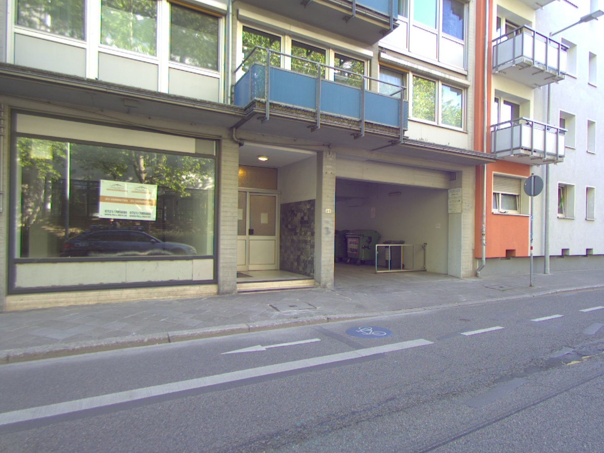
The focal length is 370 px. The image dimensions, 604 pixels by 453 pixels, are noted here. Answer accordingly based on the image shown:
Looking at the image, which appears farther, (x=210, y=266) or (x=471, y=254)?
(x=471, y=254)

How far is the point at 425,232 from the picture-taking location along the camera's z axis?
13.3m

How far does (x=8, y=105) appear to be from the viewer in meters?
6.65

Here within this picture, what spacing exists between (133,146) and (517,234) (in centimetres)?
1248

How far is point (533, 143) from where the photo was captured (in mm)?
11649

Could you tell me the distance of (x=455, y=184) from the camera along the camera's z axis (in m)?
12.0

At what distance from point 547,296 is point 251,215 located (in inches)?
323

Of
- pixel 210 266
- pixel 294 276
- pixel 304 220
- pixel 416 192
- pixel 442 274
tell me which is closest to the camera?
pixel 210 266

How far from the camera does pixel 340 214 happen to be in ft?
60.3

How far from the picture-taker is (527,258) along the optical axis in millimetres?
13674

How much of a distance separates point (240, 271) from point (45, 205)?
6.10 meters

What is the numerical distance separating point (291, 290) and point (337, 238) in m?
8.16

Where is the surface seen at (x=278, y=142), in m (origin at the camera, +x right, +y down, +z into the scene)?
(-0.55, -1.94, 8.97)

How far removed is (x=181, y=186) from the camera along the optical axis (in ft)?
39.1

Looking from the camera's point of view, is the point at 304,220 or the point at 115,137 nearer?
the point at 115,137

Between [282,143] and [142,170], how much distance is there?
440 cm

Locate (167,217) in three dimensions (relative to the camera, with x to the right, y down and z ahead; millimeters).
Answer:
(-5300, -329, 15006)

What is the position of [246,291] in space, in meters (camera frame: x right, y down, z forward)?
(-1.22, 1.39, 8.37)

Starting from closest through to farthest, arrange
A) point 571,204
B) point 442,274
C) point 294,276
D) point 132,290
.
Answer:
point 132,290, point 294,276, point 442,274, point 571,204

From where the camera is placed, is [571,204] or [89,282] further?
[571,204]

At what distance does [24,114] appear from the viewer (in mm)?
6756

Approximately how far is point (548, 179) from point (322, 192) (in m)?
10.1

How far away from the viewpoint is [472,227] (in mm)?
12131
